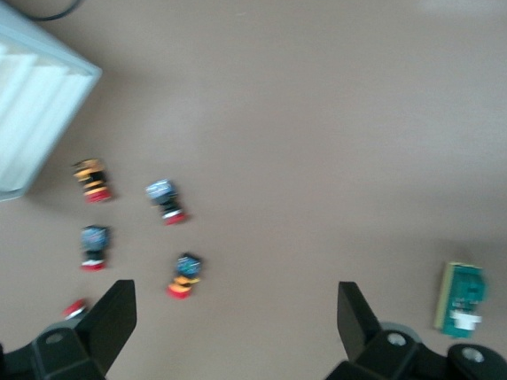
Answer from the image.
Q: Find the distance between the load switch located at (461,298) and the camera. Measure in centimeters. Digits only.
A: 55.3
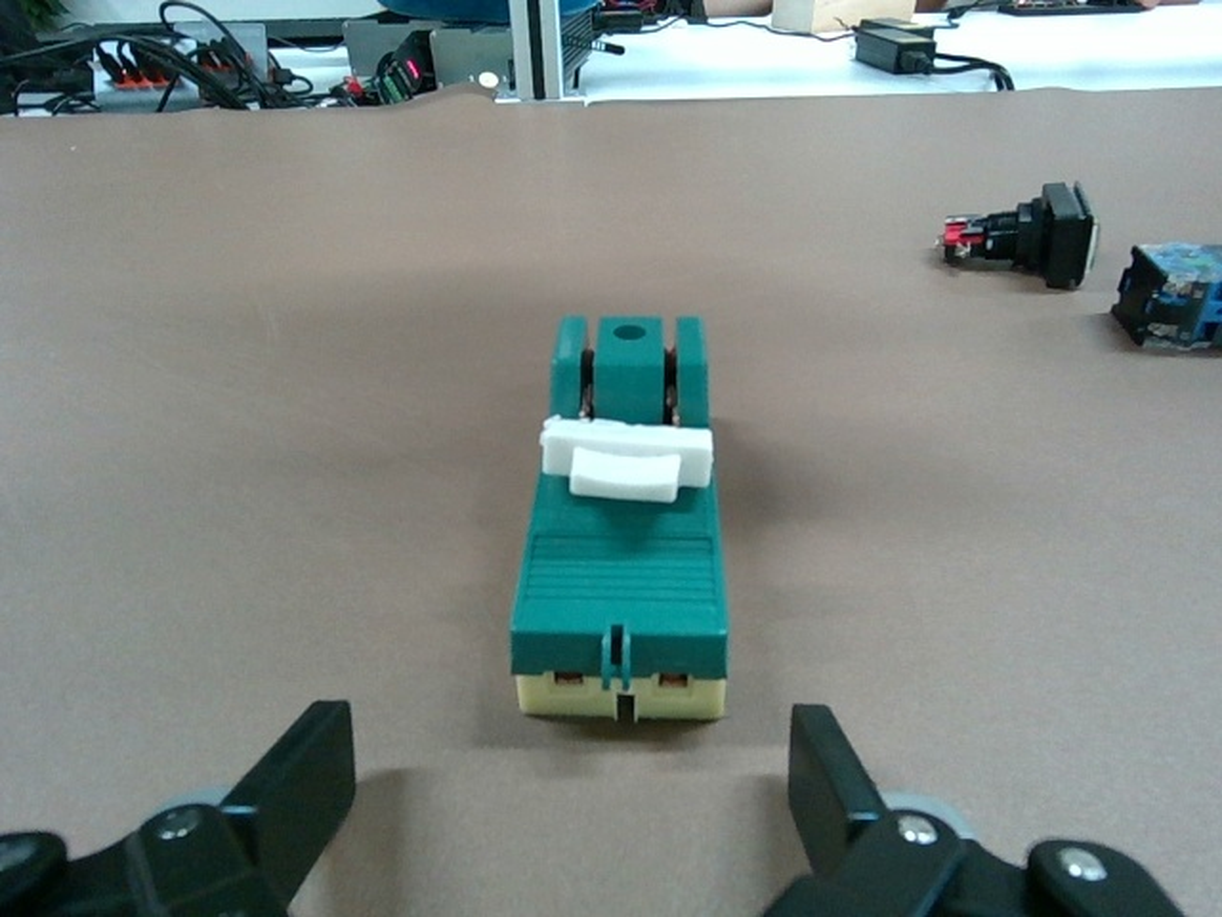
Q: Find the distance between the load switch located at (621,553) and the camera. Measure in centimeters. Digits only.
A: 16.1
